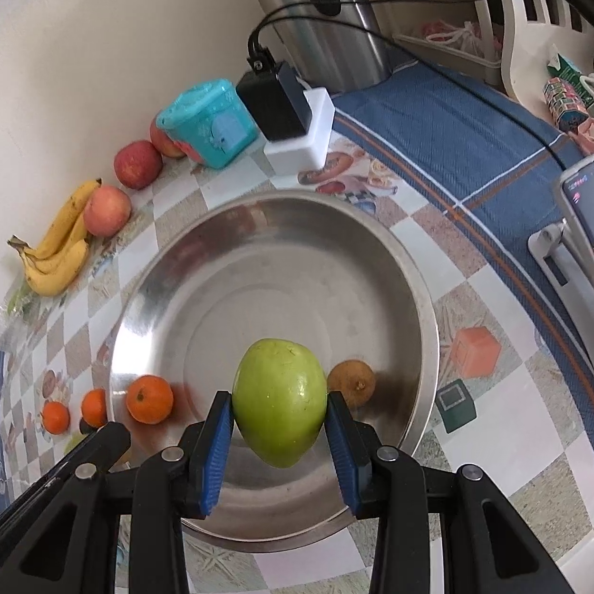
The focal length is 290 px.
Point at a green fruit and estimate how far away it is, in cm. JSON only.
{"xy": [279, 402], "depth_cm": 10.2}
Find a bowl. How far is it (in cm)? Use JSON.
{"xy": [277, 264], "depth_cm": 21.0}
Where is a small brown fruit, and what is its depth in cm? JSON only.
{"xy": [351, 380], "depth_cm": 14.0}
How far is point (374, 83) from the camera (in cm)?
24.7
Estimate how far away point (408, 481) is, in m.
0.06
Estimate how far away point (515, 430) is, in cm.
11.0
